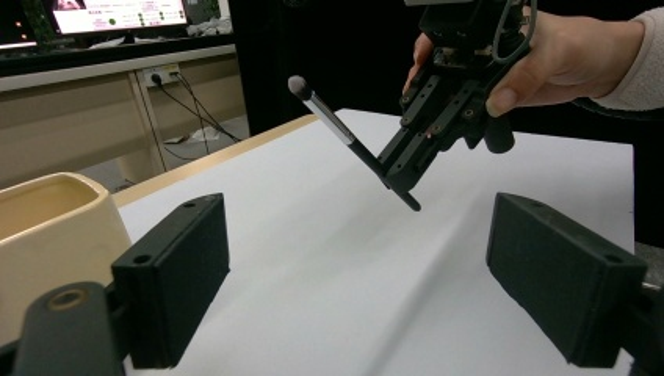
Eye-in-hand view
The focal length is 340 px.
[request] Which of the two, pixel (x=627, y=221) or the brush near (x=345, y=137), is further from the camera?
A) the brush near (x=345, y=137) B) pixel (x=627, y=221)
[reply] B
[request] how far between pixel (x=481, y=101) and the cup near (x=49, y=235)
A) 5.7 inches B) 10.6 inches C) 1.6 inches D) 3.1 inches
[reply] B
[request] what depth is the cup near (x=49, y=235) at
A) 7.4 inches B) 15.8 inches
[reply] A
